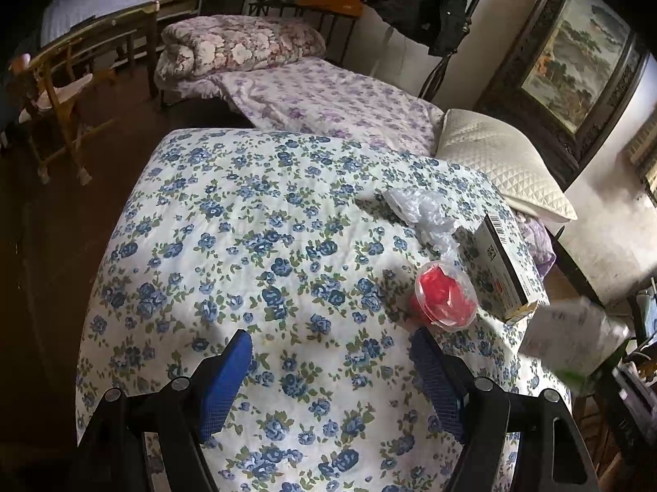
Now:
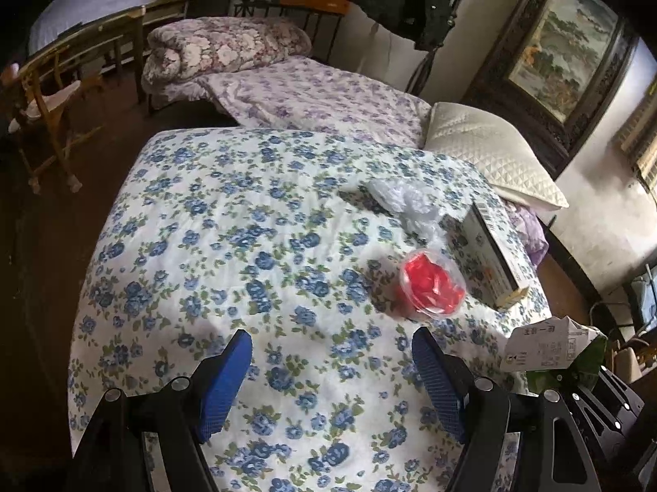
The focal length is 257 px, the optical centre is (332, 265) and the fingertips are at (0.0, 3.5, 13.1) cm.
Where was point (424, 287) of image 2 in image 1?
[438, 299]
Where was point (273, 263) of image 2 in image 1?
[290, 270]
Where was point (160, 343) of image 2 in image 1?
[174, 347]
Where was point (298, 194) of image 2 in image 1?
[315, 201]
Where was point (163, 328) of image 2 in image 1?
[177, 332]
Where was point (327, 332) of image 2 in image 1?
[341, 341]
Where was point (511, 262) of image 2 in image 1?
[521, 275]
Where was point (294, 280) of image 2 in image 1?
[311, 288]
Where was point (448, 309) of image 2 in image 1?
[460, 322]
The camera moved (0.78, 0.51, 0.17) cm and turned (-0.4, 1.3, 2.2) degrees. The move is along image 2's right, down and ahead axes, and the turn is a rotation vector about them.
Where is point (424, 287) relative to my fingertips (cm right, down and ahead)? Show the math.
Match in image 1: (438, 299)
Lens distortion: small
Corrected for the turn = (438, 299) rotated by (0.4, -1.3, -2.2) degrees = (432, 293)
Disparity in x = 432 - 424 = 8 px, too small to triangulate
Depth ~ 16.7 cm
Right of the camera ~ 6.3 cm
Down from the camera ~ 1.5 cm
From the fingertips = (right, down, depth) - fingertips = (6.3, 1.5, 16.7) - (0.0, 3.5, 13.1) = (6.3, -2.0, 3.6) cm
Would closing now pinch that exact spot? no
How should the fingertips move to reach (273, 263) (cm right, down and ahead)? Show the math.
Match in image 1: (290, 270)
Lens distortion: small
Corrected for the turn = (290, 270) rotated by (0.4, -1.3, -2.2) degrees = (284, 270)
Disparity in x = 284 - 273 = 11 px
Pixels from centre = 284 - 332 = -48 px
Depth = (focal length * move right - pixels from centre * move ahead) / disparity = (257 * 0.78 - (-48) * 0.17) / 11 = (200.46 - (-8.16)) / 11 = 208.62 / 11 = 19.0 cm
Right of the camera = (x - centre x) * depth / focal length = (273 - 332) * 19.0 / 257 = -4.4 cm
Down from the camera = (y - centre y) * depth / focal length = (263 - 265) * 19.0 / 257 = -0.1 cm
From the fingertips = (right, down, depth) - fingertips = (-4.4, -0.1, 19.0) - (0.0, 3.5, 13.1) = (-4.4, -3.6, 5.9) cm
Would closing now pinch that exact spot? no
